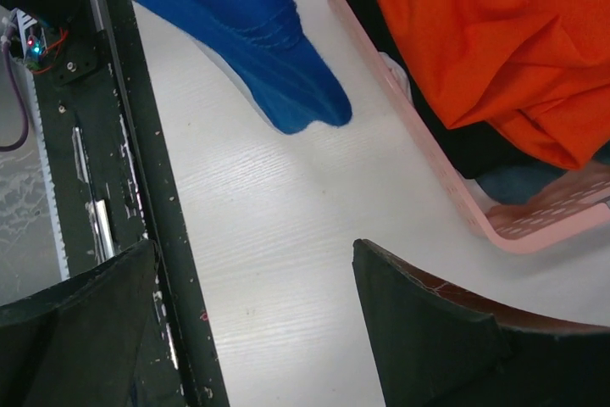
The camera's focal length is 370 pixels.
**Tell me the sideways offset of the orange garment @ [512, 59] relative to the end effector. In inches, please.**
right: 6.7 in

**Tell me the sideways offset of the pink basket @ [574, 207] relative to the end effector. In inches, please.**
right: 8.2 in

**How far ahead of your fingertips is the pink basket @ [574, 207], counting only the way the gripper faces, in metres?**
0.068 m

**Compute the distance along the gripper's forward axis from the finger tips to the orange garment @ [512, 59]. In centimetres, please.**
14.5 cm

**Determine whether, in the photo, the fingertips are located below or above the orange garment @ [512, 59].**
below

